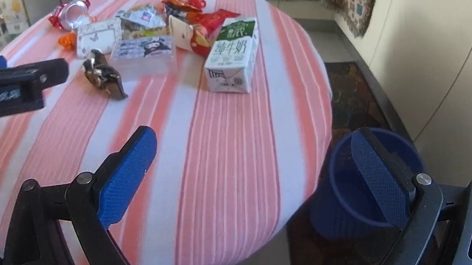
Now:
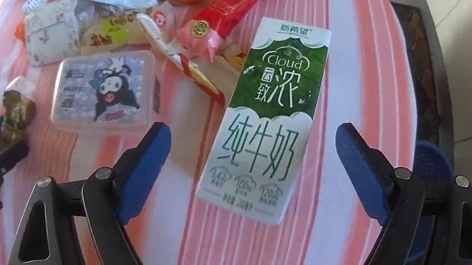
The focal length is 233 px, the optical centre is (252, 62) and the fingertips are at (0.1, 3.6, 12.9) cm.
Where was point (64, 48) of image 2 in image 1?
[109, 44]
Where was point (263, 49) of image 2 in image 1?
[226, 26]
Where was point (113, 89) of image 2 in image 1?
[154, 46]
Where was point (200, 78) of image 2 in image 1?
[200, 39]
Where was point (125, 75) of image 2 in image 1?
[161, 41]
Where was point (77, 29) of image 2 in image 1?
[121, 34]
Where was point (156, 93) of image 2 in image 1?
[176, 52]
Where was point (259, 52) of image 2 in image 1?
[226, 26]
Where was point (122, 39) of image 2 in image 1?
[153, 35]
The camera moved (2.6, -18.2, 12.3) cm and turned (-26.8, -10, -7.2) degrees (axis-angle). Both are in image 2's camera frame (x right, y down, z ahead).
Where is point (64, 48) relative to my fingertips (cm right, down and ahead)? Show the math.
Same point in image 1: (109, 44)
Lens distortion: large, but it mostly cancels out here
Without the rotation = (109, 44) rotated by (26.8, 10, 7.2) degrees = (152, -90)
Disparity in y = -90 - 48 = -138 px
Pixels from centre = -90 - 62 = -152 px
Depth = (focal length × move down - pixels from centre × move ahead) / disparity = (233 × (-18.2) - (-152) × 12.3) / (-138) = (-4240.6 - (-1869.6)) / (-138) = -2371 / (-138) = 17.2 cm
Right of the camera ≈ -18.2 cm
Down from the camera ≈ -1.3 cm
Offset = (right, down, depth) - fingertips = (-18.2, -1.3, 17.2) - (0.1, 3.6, 12.9) = (-18.3, -4.9, 4.3) cm
Would closing now pinch that exact spot? no
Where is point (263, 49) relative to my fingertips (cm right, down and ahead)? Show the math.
Same point in image 1: (226, 26)
Lens distortion: small
Without the rotation = (226, 26) rotated by (26.8, 10, 7.2) degrees = (280, -105)
Disparity in y = -105 - 49 = -154 px
Pixels from centre = -105 - 62 = -167 px
Depth = (focal length × move down - pixels from centre × move ahead) / disparity = (233 × (-18.2) - (-167) × 12.3) / (-154) = (-4240.6 - (-2054.1)) / (-154) = -2186.5 / (-154) = 14.2 cm
Right of the camera = (x - centre x) × depth / focal length = (263 - 252) × 14.2 / 233 = 0.7 cm
Down from the camera = (y - centre y) × depth / focal length = (49 - 62) × 14.2 / 233 = -0.8 cm
Offset = (right, down, depth) - fingertips = (0.7, -0.8, 14.2) - (0.1, 3.6, 12.9) = (0.6, -4.4, 1.3) cm
Would closing now pinch that exact spot? no
